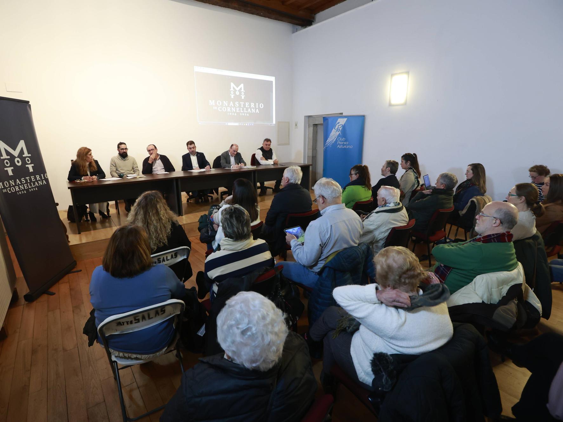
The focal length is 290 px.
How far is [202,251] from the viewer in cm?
400

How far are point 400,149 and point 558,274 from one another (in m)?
3.91

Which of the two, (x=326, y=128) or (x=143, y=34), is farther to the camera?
(x=326, y=128)

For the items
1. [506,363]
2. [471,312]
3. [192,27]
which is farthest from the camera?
[192,27]

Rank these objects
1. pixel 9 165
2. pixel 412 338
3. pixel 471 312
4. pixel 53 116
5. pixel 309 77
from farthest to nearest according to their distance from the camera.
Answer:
pixel 309 77, pixel 53 116, pixel 9 165, pixel 471 312, pixel 412 338

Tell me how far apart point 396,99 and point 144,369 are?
19.7 feet

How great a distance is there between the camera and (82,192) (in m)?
3.96

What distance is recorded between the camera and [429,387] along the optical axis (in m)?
1.04

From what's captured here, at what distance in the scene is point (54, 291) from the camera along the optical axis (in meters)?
2.99

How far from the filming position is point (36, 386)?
189 centimetres

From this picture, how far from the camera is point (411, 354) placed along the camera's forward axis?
3.89ft

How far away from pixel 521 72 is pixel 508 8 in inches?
37.4

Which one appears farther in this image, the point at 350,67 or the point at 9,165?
the point at 350,67

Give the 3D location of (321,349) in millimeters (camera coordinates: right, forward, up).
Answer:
(282, 2115, -987)

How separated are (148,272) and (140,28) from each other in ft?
20.0

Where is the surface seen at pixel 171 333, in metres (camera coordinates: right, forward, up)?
(-0.64, 1.68, -0.71)

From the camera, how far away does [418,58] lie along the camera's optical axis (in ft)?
18.0

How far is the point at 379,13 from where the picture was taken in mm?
5876

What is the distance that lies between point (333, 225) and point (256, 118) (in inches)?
245

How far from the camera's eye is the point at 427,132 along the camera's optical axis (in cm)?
557

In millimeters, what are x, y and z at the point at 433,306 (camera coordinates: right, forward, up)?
(607, 1200, -383)

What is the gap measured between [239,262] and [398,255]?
964 millimetres
